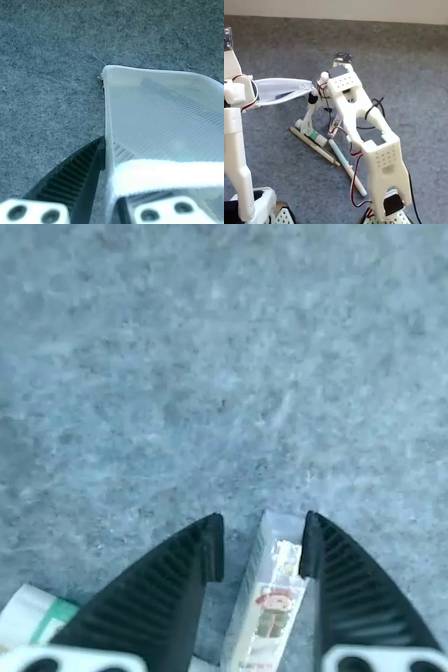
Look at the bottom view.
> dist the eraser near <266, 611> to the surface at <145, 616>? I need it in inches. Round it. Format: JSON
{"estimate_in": 2}
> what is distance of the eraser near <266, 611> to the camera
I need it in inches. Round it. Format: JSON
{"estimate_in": 5}
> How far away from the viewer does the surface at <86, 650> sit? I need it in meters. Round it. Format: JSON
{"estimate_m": 0.08}
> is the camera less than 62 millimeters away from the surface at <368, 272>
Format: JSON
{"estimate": false}
